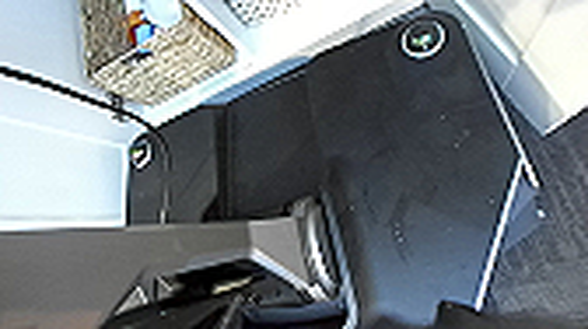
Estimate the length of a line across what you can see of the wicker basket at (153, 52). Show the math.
Physical size ≈ 38.0 cm
Edges: (85, 52), (232, 52)
Size in pixels = 232 - 85 = 147 px
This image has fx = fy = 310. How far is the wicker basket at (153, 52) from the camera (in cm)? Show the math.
Depth = focal length × physical size / size in pixels = 310 × 38.0 / 147 = 80.1 cm
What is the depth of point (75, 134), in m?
0.692
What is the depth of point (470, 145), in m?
0.374
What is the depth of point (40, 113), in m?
0.639
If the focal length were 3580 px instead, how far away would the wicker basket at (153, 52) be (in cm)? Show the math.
Depth = focal length × physical size / size in pixels = 3580 × 38.0 / 147 = 925.4 cm
